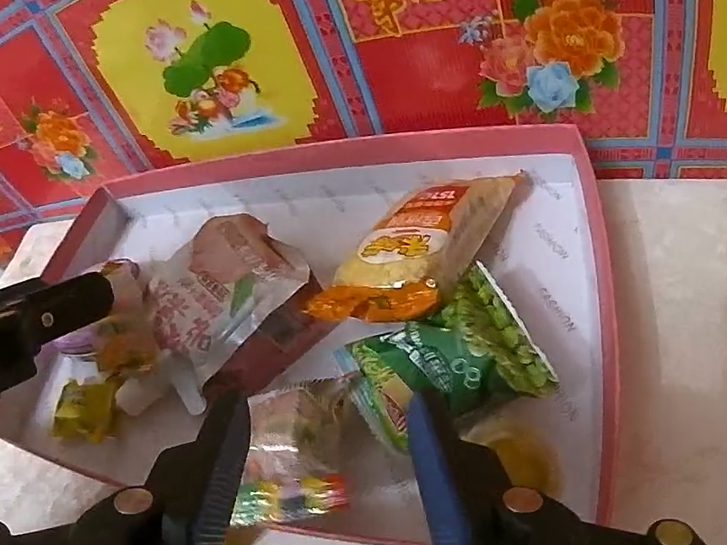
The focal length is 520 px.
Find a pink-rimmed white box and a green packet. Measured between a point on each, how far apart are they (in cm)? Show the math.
Pink-rimmed white box: pixel (319, 199), depth ≈ 27.1 cm
Green packet: pixel (473, 351), depth ≈ 15.3 cm
Offset in the image plane ≈ 7.9 cm
Depth offset = 27.1 - 15.3 = 11.8 cm
Total distance = √(offset in the image plane² + depth offset²) = √(7.9² + 11.8²) = 14.2 cm
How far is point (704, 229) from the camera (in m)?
0.18
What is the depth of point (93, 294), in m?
0.18
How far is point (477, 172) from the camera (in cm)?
23.4
